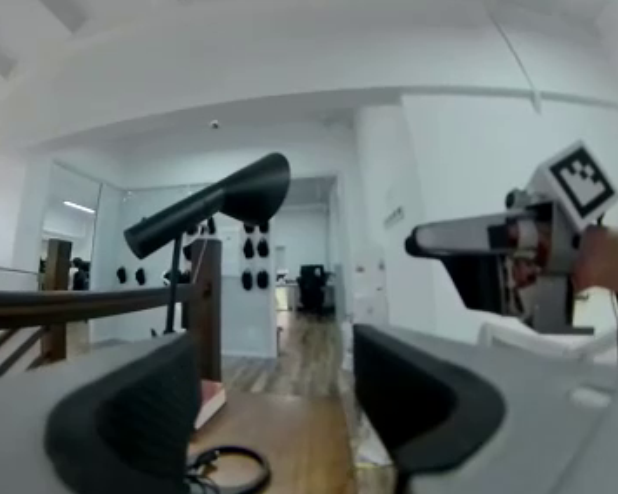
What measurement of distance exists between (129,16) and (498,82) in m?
3.61

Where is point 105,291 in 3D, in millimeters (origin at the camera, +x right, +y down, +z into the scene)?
(-638, 167, 697)

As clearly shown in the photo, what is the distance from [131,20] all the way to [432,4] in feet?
9.92

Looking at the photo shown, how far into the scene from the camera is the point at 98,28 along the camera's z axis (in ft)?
5.81

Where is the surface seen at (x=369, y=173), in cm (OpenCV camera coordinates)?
(70.8, -82.5, 291.3)

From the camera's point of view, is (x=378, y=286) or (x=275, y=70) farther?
(x=378, y=286)

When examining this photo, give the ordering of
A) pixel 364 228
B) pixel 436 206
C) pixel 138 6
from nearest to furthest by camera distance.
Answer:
pixel 436 206, pixel 138 6, pixel 364 228

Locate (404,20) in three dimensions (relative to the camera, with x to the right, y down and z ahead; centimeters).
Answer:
(82.8, -172.9, 157.5)

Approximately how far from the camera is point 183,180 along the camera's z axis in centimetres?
360.8

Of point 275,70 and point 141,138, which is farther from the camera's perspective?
point 141,138

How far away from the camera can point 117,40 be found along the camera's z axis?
172.3 cm

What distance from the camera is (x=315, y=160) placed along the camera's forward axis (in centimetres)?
363.1

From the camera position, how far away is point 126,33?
1725 mm

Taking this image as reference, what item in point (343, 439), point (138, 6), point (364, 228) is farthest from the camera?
point (364, 228)

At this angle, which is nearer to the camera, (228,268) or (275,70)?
(275,70)

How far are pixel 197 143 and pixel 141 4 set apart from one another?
2.17m

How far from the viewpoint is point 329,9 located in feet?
5.27

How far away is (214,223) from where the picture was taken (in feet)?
11.80

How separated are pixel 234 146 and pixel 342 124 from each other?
5.511 feet

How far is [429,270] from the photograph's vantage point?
1504 millimetres

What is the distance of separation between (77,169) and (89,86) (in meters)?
1.66

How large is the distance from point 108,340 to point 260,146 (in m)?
3.76

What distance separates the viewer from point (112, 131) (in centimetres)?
171.1
